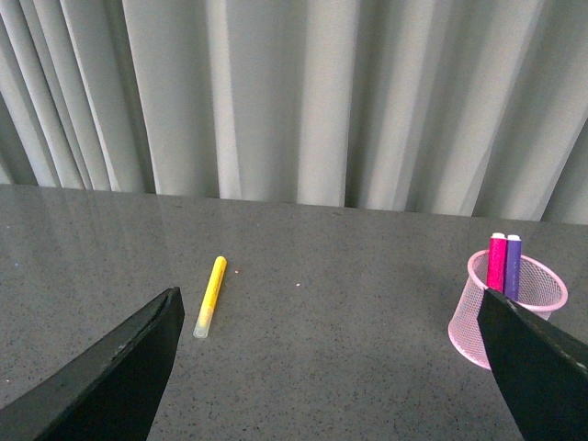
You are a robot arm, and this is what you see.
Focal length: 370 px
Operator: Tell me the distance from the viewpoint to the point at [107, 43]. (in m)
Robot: about 0.569 m
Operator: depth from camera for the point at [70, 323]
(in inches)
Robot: about 16.4 in
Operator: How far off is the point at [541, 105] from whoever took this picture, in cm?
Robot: about 58.7 cm
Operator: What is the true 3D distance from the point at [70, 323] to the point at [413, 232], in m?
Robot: about 0.509 m
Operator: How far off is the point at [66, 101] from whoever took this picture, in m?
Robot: about 0.589 m
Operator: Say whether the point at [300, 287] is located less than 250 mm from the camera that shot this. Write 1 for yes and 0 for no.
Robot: 0
